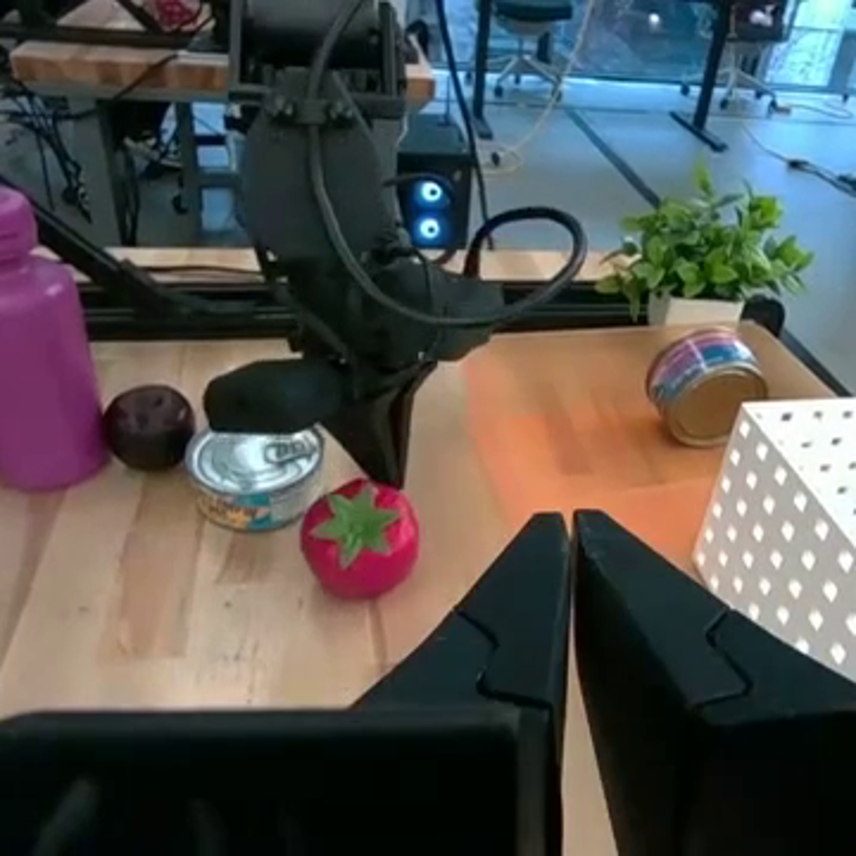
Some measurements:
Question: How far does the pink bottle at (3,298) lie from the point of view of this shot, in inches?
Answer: 16.6 inches

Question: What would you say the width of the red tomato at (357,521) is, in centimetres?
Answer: 6.3 centimetres

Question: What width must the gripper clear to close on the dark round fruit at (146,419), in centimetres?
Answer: 5.5 centimetres

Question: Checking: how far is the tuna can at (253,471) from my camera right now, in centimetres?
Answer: 47.6 centimetres

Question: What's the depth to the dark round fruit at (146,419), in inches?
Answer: 19.4 inches

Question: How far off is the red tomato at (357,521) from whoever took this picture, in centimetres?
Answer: 43.2 centimetres

